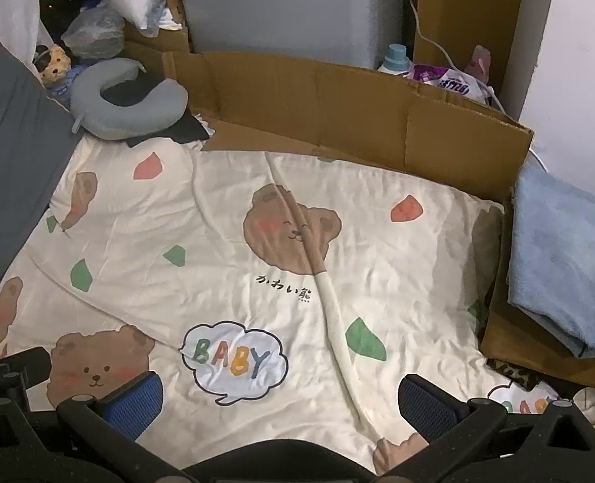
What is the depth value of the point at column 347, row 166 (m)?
0.797 m.
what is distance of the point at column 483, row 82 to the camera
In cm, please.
65.5 cm.
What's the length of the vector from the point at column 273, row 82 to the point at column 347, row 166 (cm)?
25.2 cm.
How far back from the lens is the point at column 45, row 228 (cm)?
73.8 cm.
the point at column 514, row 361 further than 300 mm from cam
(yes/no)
Yes.
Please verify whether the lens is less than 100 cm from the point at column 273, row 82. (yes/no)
Yes.
